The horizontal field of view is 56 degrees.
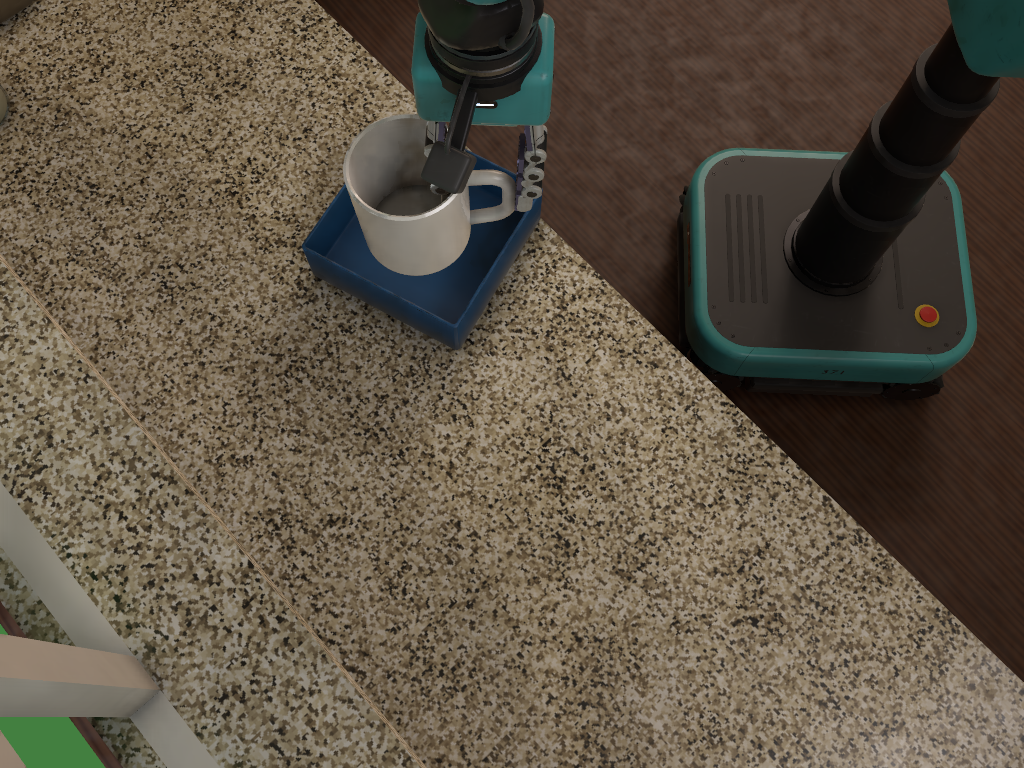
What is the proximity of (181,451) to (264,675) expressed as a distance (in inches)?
14.42

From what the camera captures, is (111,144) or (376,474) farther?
(111,144)

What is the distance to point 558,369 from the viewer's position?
109.4 cm

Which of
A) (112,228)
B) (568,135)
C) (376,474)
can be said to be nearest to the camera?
(376,474)

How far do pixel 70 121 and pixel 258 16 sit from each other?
0.891 feet

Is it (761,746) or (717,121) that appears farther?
(717,121)

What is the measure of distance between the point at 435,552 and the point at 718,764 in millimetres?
356

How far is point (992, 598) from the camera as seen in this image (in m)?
1.93

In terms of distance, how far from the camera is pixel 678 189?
222.4 centimetres

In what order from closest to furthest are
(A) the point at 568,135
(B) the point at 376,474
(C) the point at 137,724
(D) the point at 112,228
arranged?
(C) the point at 137,724 < (B) the point at 376,474 < (D) the point at 112,228 < (A) the point at 568,135

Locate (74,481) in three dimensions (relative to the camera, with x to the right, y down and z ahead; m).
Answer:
(-0.373, 0.083, 0.819)

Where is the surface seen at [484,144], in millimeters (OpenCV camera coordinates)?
(-65, -562, 2255)

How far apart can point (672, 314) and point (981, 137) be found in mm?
890

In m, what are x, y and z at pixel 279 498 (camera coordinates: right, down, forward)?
(-0.252, 0.124, 1.040)

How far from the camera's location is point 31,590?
78.9 centimetres

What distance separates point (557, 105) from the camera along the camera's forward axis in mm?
2294

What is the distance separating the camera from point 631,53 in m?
2.35

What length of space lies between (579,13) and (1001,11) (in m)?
1.45

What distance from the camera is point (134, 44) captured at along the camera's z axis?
1.23 metres

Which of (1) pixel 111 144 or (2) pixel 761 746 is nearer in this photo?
(2) pixel 761 746

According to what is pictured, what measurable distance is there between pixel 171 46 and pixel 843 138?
63.57 inches

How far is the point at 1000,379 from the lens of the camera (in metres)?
2.08

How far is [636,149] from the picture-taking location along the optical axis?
2.26 metres
